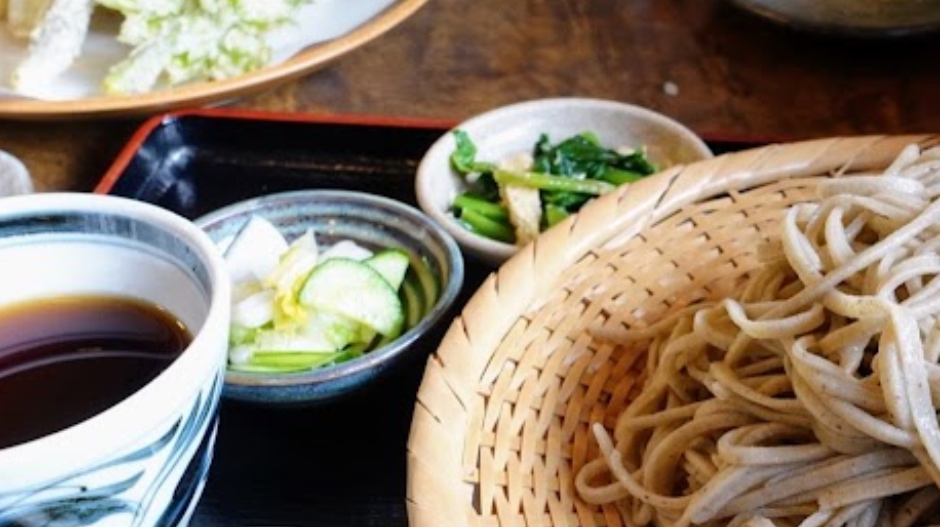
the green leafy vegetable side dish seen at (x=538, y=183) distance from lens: 0.429 meters
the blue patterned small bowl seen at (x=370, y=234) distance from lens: 0.408 meters
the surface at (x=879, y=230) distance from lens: 0.350 meters
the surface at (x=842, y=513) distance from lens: 0.327 meters
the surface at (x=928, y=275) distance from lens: 0.333 meters
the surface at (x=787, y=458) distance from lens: 0.330 meters
